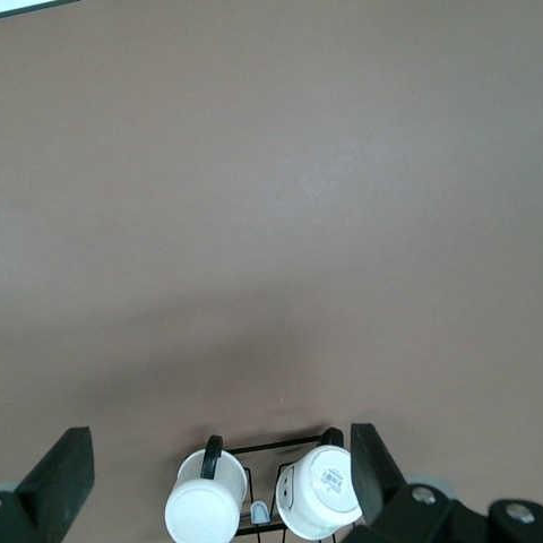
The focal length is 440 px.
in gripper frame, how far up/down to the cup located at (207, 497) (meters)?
0.23 m down
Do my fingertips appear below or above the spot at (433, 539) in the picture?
Above
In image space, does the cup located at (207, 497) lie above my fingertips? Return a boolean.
False
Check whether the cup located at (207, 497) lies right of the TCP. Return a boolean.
False
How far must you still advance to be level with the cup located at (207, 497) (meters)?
Roughly 0.31 m
